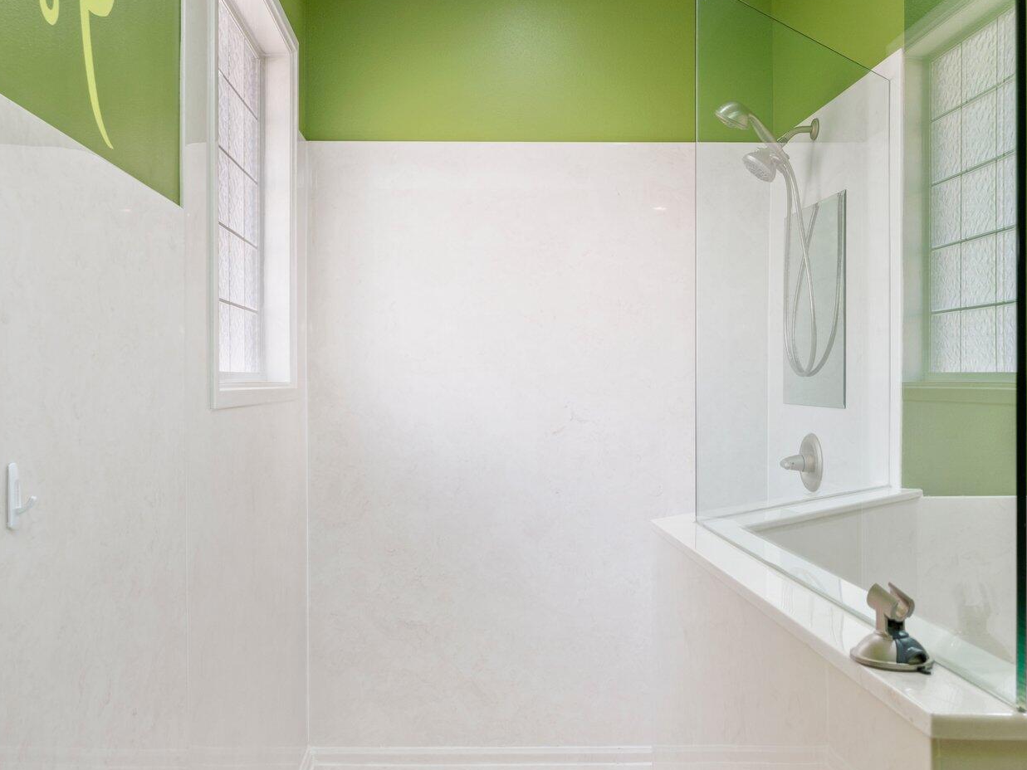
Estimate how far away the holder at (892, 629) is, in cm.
89.3
